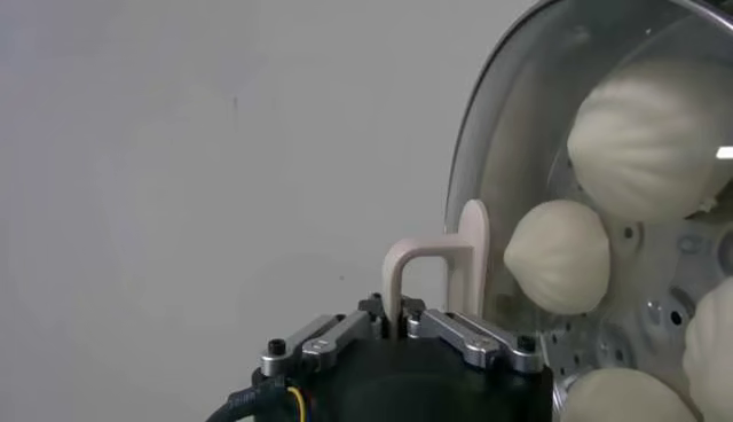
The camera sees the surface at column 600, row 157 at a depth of 174mm.
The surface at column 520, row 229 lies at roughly 261mm from the camera.
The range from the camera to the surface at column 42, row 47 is 460mm.
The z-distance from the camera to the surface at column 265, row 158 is 473mm.
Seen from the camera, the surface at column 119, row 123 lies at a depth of 471mm.
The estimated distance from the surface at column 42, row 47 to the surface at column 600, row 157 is 612mm.
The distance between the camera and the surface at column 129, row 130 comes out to 472mm.
